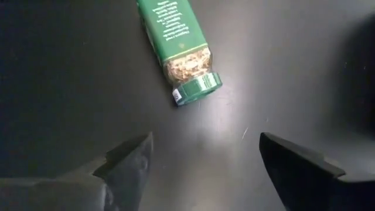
**How much further along its pointing direction must the tool tip go to reach the level of the jar at column 178, row 49?
[a] 66mm
[b] 279mm
[c] 135mm**
[a]

**How far is the jar at column 178, row 49 from the tool's pointing line, up or down, in the wrist camera image?
[a] 44mm up
[b] 44mm down**
[a]

**lateral delta fingertips to the jar at column 178, row 49
[a] 20mm left
[b] 20mm right**
[a]

